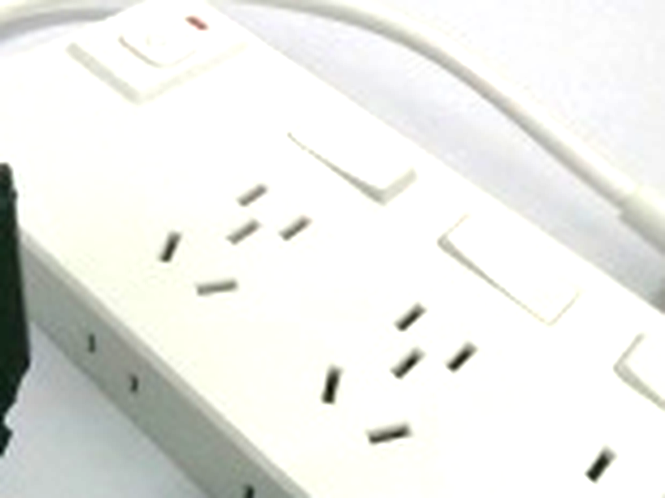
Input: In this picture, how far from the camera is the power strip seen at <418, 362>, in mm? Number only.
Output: 181
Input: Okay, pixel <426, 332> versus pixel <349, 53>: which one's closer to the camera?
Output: pixel <426, 332>
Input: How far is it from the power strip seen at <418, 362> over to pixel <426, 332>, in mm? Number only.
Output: 7
